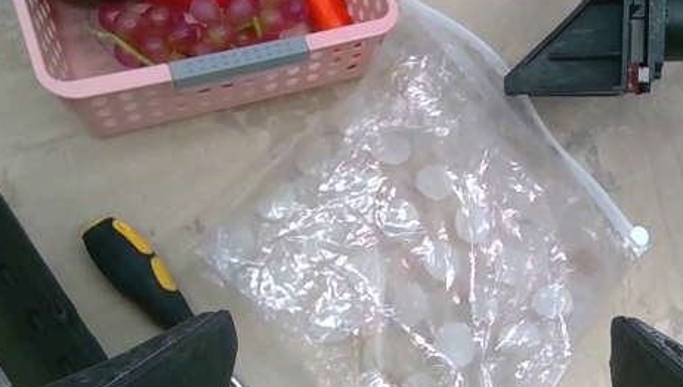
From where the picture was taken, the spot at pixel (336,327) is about 42.4 cm away.
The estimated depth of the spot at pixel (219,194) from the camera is 44.7 cm.
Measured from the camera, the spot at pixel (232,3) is 43.7 cm away.
